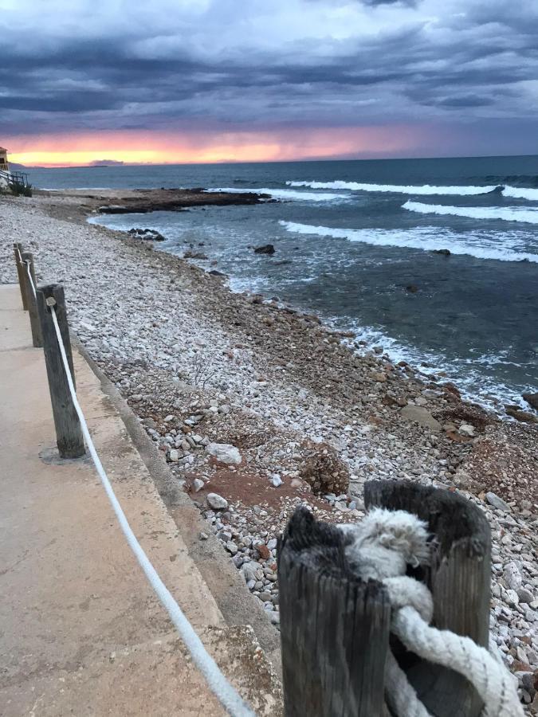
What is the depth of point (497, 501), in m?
5.355
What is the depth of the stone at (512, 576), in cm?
402.3
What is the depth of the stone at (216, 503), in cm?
421.1
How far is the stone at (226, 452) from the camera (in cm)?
502.3
